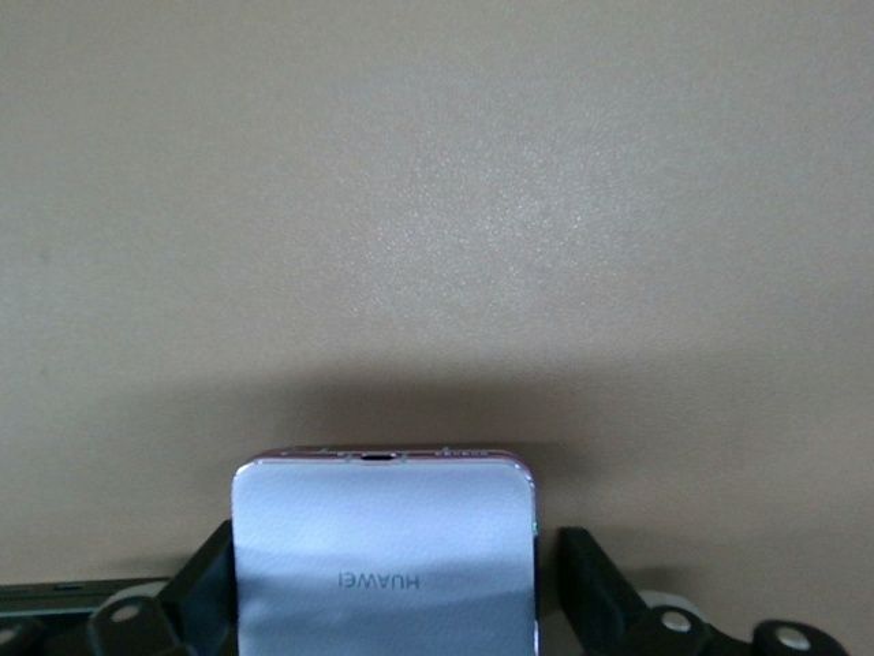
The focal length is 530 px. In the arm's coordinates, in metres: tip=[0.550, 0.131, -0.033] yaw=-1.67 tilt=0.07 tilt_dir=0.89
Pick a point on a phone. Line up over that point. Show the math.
Phone: pixel (383, 547)
Where the gripper would land: (408, 534)
Error right in the image ≈ -0.001 m
Error up in the image ≈ 0.014 m (measured in the arm's xy plane; from this camera angle, the point appears below the landing spot)
Image right, in the arm's axes = (cos(yaw), sin(yaw)) = (cos(-1.67), sin(-1.67)) = (-0.099, -0.995)
Image up, in the arm's axes = (-sin(yaw), cos(yaw)) = (0.995, -0.099)
Move = error right * image right + error up * image up = -0.001 * (-0.099, -0.995) + 0.014 * (0.995, -0.099) = (0.014, 0.000) m
Target = tip + move = (0.550, 0.131) + (0.014, 0.000) = (0.564, 0.131) m
Distance to move = sqrt(0.014^2 + 0.000^2) = 0.014 m
Lined up before moving (within 0.02 m)? 0.014 < 0.02, so yes
